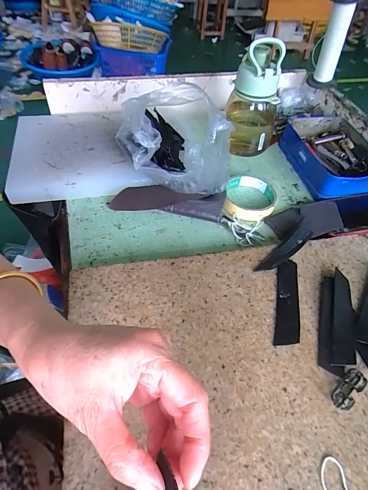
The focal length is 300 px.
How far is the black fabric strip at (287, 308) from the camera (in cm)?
34.5
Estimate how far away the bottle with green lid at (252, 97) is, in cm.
52.0
